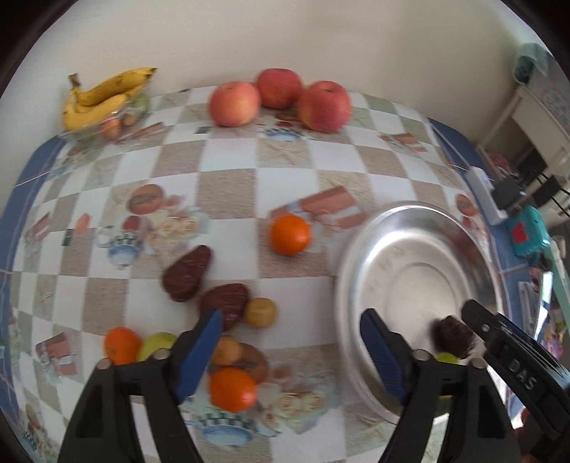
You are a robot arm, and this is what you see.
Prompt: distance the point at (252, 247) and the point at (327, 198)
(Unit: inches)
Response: Roughly 3.7 inches.

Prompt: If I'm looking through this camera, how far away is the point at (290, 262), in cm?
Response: Roughly 19.8 centimeters.

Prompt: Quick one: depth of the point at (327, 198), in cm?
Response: Roughly 22.3 centimeters.

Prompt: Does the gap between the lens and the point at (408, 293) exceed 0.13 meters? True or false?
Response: True.

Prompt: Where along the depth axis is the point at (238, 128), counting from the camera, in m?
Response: Roughly 0.263 meters.

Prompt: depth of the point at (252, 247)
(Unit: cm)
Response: Roughly 19.9 centimeters.

